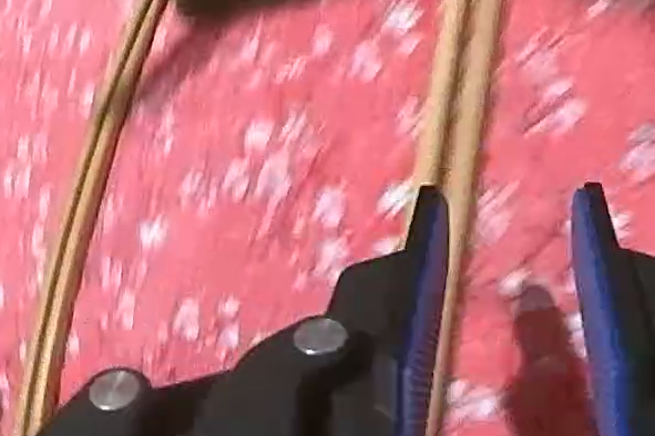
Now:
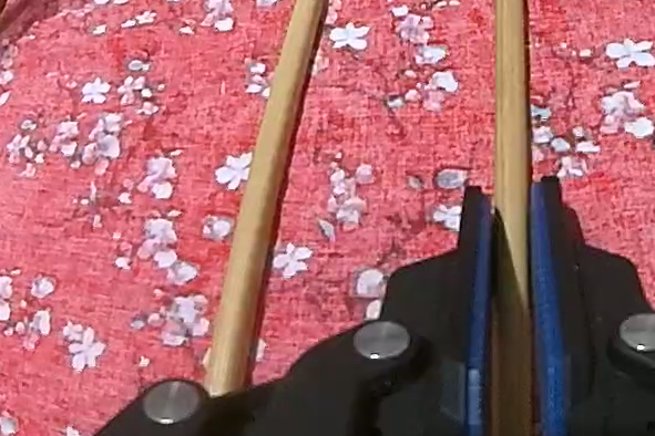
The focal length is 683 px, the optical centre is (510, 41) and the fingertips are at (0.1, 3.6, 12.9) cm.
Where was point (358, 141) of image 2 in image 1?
[499, 166]
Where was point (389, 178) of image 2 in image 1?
[526, 197]
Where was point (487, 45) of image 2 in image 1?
[603, 77]
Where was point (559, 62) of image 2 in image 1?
out of view
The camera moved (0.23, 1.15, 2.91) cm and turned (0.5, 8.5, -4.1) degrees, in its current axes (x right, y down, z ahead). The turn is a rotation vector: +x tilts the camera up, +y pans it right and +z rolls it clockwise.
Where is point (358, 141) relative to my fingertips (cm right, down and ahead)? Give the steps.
Match in image 1: (499, 166)
Lens distortion: too large to triangulate
Depth by eye ≈ 14.6 cm
Right of the camera = (x - centre x) * depth / focal length = (358 - 510) * 14.6 / 683 = -3.2 cm
Down from the camera = (y - centre y) * depth / focal length = (141 - 41) * 14.6 / 683 = 2.1 cm
Offset = (right, down, depth) - fingertips = (-3.2, 2.1, 14.6) - (0.1, 3.6, 12.9) = (-3.3, -1.5, 1.7) cm
If I closed now, would that point be between the fingertips? no
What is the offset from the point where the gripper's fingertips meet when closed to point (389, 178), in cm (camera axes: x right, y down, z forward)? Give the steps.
Match in image 1: (526, 197)
Lens distortion: too large to triangulate
Depth by eye ≈ 13.9 cm
Right of the camera = (x - centre x) * depth / focal length = (389 - 510) * 13.9 / 683 = -2.5 cm
Down from the camera = (y - centre y) * depth / focal length = (178 - 41) * 13.9 / 683 = 2.8 cm
Offset = (right, down, depth) - fingertips = (-2.5, 2.8, 13.9) - (0.1, 3.6, 12.9) = (-2.6, -0.8, 1.0) cm
If I closed now, would that point be between the fingertips? maybe
